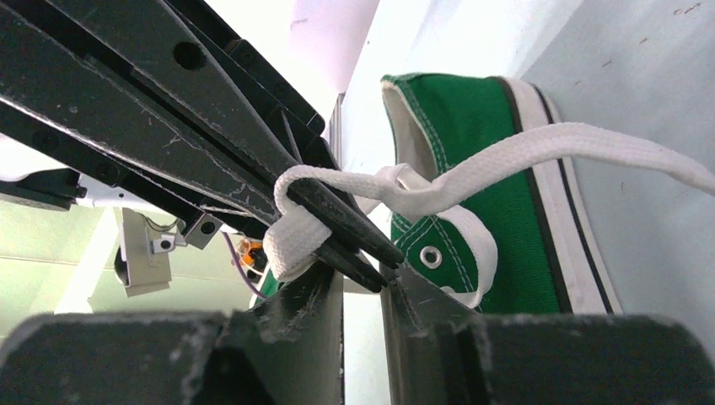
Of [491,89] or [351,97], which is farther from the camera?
[351,97]

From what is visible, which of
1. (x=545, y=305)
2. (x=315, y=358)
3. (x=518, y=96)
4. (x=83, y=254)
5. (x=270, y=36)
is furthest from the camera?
(x=83, y=254)

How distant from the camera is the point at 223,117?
101 mm

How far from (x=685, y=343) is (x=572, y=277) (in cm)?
12.2

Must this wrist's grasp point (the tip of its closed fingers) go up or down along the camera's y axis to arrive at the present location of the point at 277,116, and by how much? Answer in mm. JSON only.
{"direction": "up", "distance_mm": 51}

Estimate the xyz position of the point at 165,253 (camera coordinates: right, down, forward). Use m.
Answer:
(-0.536, 0.139, 0.992)

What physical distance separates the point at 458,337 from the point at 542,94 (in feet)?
0.56

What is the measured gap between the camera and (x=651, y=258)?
0.409ft

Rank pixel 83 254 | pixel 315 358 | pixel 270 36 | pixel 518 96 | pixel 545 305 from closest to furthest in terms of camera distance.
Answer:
pixel 315 358 → pixel 545 305 → pixel 518 96 → pixel 270 36 → pixel 83 254

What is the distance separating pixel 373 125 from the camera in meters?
0.49

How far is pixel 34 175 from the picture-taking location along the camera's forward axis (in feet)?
1.26

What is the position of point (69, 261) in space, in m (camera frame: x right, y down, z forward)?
(-1.612, 0.326, 1.987)

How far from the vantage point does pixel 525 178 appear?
0.15m

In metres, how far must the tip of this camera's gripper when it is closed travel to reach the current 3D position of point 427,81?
0.08

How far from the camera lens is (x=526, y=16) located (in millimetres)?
216

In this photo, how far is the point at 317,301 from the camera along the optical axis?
0.301 ft

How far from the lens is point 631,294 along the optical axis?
0.13 metres

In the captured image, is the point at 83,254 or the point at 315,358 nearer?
the point at 315,358

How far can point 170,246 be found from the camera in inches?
37.38

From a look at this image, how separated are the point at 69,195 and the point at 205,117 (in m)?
0.42

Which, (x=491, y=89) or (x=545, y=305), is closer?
(x=545, y=305)

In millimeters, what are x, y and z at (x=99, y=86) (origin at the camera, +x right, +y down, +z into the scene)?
(-71, -32, 98)

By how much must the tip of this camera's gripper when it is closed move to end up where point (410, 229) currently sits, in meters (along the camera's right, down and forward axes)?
(0.023, -0.006, 0.014)

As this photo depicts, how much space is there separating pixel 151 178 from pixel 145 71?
0.04 m

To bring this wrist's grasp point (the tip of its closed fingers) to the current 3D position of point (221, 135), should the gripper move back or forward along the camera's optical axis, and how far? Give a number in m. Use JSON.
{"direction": "back", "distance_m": 0.049}

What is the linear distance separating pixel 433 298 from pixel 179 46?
0.10m
